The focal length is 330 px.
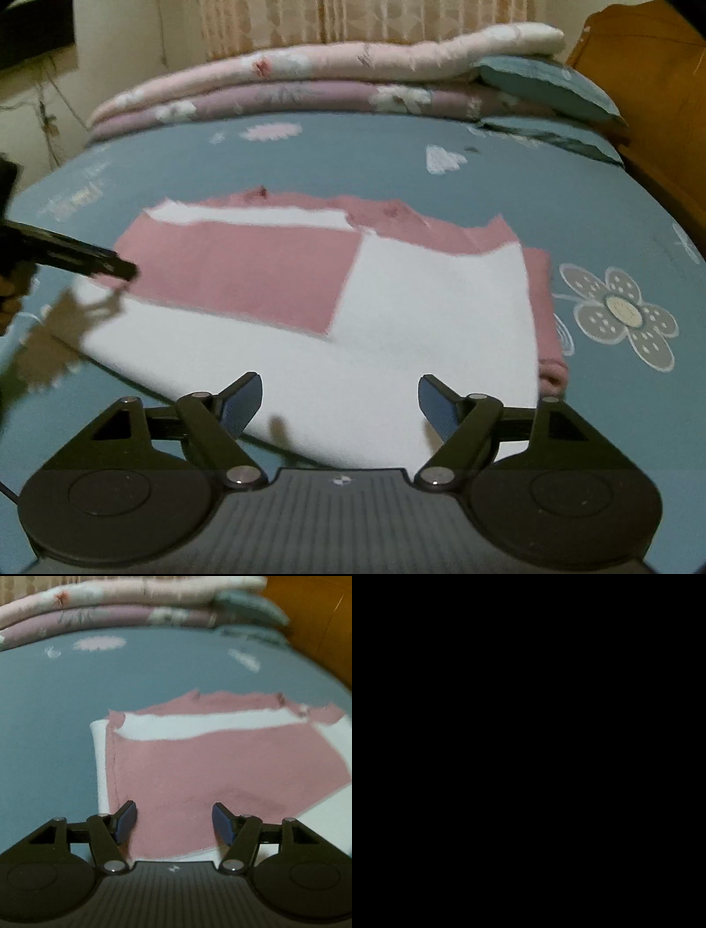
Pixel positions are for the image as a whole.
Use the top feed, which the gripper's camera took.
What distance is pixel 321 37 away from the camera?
1701 mm

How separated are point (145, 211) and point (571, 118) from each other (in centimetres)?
100.0

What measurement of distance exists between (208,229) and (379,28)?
2.147 meters

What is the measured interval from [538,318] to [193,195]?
465mm

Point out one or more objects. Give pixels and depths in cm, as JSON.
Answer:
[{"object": "blue flowered bedsheet", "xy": [573, 212], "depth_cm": 38.2}, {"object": "quilts", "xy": [309, 75], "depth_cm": 77.2}, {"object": "large grey printed flower", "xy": [618, 318], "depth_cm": 23.9}, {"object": "pink-and-white garment", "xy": [397, 335], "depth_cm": 21.4}, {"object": "blue pillow", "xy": [543, 85], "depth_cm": 56.4}]

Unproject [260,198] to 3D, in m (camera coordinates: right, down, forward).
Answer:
(-0.107, -0.135, 0.399)

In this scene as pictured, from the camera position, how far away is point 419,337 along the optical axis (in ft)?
0.696

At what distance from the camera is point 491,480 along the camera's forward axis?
51 mm

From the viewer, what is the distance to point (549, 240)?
0.330 metres

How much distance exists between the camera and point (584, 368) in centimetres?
20.4

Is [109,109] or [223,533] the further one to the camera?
[109,109]

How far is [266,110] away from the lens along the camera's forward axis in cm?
83.6

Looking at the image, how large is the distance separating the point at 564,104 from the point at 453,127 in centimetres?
33.6

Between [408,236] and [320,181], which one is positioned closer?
[408,236]

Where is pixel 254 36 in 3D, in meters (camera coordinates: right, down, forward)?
(-0.654, -1.963, 1.764)

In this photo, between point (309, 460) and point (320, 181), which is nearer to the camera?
point (309, 460)

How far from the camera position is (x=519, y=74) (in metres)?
0.568

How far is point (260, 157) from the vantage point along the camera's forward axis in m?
0.532
